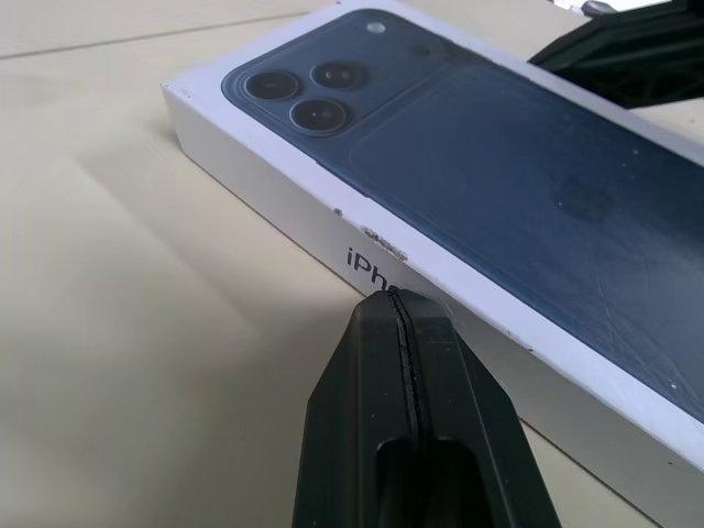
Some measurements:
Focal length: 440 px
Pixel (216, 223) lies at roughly 5.2 in from the camera.
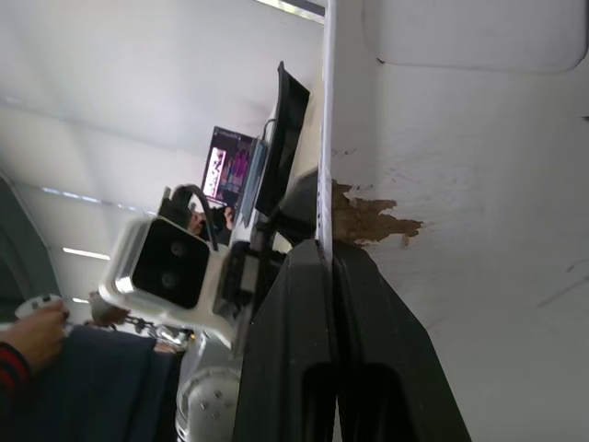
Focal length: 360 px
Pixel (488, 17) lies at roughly 4.6 in from the camera.
